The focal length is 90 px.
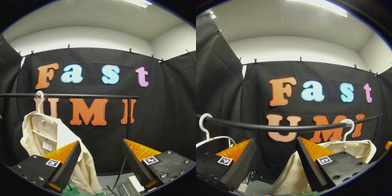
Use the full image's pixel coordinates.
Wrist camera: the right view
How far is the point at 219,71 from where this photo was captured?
463 millimetres

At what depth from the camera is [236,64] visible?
726mm

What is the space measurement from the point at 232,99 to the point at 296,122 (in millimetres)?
653

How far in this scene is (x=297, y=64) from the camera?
0.991 m

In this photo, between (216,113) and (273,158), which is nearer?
(216,113)

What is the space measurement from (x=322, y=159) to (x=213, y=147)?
688mm

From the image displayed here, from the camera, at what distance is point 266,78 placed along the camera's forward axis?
0.899 meters

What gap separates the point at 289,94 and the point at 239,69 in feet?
2.217

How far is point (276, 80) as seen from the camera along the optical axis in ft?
2.893

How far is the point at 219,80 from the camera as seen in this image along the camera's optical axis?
1.560ft

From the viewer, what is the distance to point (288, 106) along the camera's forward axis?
80.3 cm

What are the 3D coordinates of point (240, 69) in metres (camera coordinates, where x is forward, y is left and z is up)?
(0.860, 0.630, 0.410)

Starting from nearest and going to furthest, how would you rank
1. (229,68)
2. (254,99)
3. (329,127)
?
1. (329,127)
2. (229,68)
3. (254,99)

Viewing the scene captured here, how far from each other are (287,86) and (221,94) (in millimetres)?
621

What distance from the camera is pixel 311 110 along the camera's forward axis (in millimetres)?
794

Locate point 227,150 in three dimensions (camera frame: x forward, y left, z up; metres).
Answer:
(0.071, 0.085, -0.085)

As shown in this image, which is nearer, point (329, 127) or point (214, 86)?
point (329, 127)
